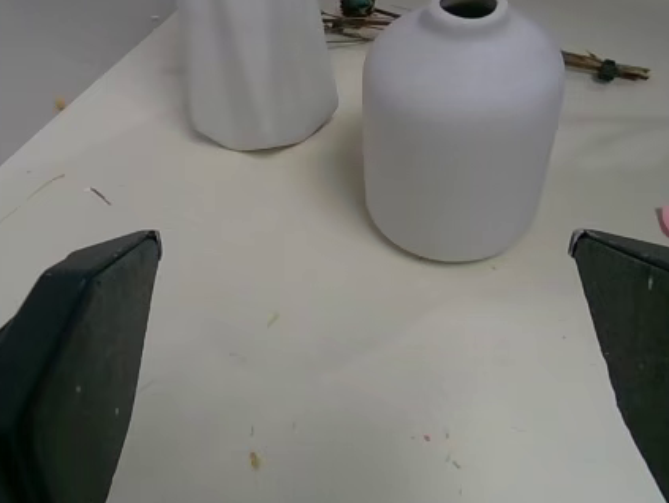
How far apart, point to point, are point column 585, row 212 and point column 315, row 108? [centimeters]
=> Best guess: 12.2 centimeters.
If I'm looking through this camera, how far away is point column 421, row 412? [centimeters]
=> Its depth is about 20.9 centimeters.
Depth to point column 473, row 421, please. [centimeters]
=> The camera is 20.6 centimeters from point column 473, row 421.
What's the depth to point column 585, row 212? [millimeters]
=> Depth: 259 millimeters.
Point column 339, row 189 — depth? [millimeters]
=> It's roughly 272 millimeters from the lens.
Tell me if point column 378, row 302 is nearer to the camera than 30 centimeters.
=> yes
